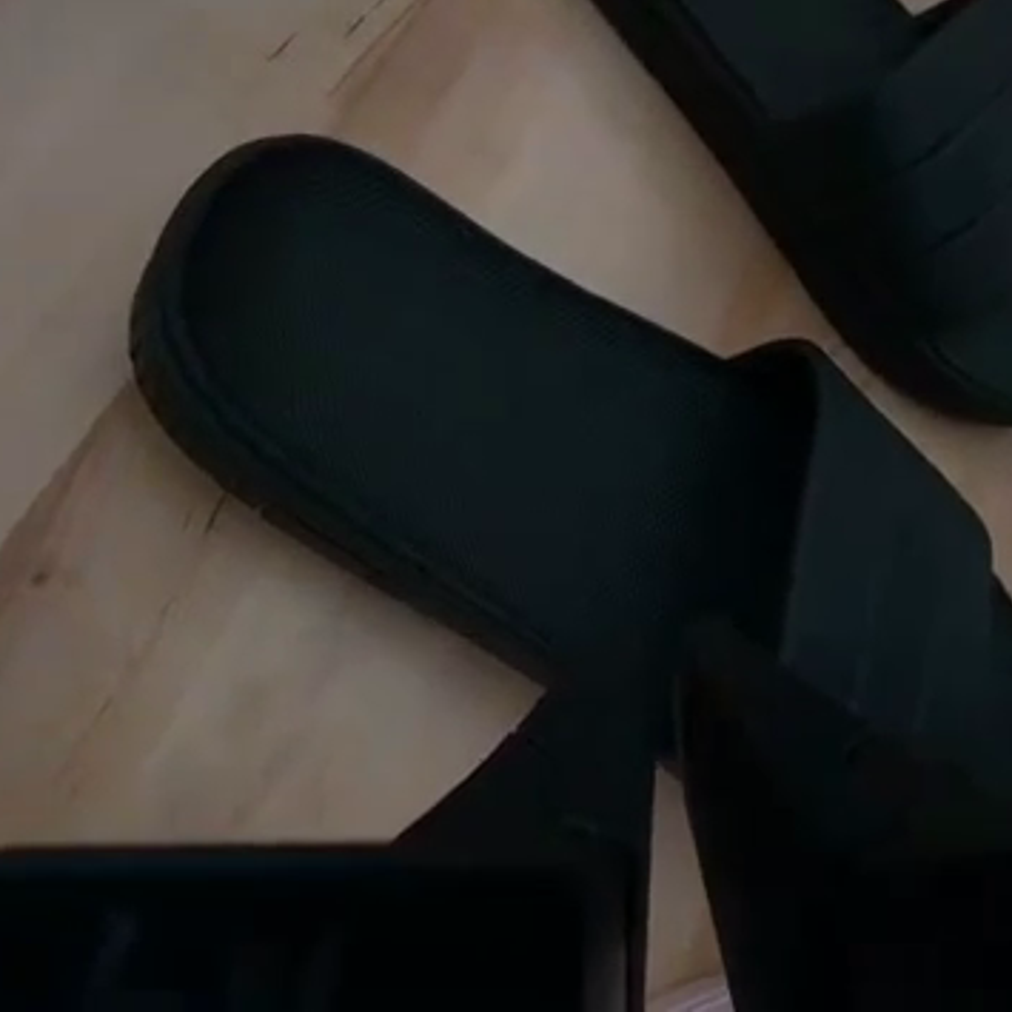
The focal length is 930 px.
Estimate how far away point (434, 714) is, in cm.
22.1
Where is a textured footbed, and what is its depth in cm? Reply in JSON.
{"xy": [454, 417], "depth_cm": 20.6}
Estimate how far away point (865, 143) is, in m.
0.270
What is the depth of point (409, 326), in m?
0.205
